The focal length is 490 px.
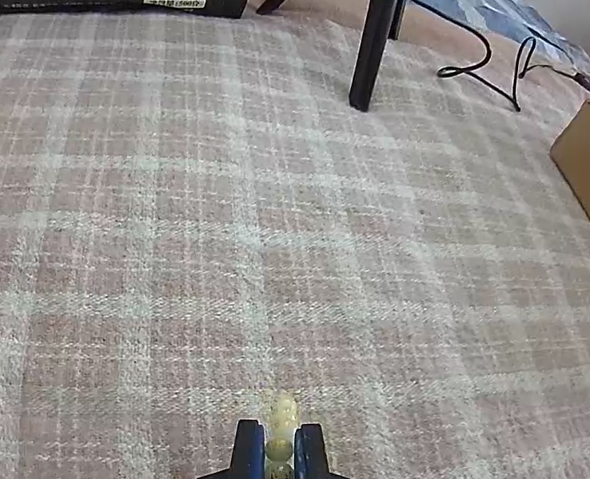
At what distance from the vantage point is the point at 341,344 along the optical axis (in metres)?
0.202

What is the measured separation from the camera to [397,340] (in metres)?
0.211

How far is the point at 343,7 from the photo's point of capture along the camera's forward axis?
42.4 cm

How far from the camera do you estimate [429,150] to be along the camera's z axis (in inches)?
12.32

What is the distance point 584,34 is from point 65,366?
2.211 meters

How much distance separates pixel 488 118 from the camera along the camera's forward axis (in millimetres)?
375

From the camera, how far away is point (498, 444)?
19.2 centimetres

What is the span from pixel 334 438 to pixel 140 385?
0.076 meters

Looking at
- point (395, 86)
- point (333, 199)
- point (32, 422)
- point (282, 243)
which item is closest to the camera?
point (32, 422)

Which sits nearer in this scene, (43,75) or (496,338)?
(496,338)

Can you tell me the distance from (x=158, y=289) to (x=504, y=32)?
0.619m

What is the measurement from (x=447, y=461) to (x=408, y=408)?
29mm

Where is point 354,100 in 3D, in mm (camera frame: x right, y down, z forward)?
(40, -94, 323)

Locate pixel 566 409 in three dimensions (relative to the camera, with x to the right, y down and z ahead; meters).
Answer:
(0.142, 0.082, 0.216)

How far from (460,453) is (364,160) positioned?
0.170 m

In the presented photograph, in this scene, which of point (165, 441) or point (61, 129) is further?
point (61, 129)

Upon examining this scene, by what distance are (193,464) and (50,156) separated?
161 millimetres

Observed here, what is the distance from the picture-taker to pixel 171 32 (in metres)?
0.319

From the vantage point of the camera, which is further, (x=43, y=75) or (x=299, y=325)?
(x=43, y=75)

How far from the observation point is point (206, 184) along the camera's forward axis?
236 mm

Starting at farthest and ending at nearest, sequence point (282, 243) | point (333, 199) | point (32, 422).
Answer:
point (333, 199), point (282, 243), point (32, 422)

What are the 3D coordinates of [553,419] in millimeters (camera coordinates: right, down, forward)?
(131, 85, 209)

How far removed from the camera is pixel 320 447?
103 millimetres
